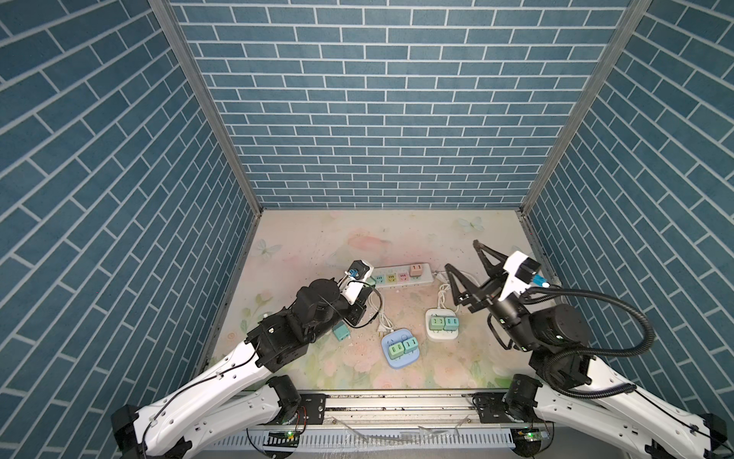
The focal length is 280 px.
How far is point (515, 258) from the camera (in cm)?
46.5
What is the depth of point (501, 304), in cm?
51.2
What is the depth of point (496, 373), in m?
0.819
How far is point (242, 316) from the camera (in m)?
0.927
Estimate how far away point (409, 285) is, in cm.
97.7
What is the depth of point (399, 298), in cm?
96.2
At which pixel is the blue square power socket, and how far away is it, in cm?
(410, 358), 81.3 cm
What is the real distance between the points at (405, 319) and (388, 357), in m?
0.144
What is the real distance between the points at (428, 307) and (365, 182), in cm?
55.3
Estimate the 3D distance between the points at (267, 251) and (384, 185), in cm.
53.5
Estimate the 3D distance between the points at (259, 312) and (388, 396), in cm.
48.6
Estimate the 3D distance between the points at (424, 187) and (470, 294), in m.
0.757
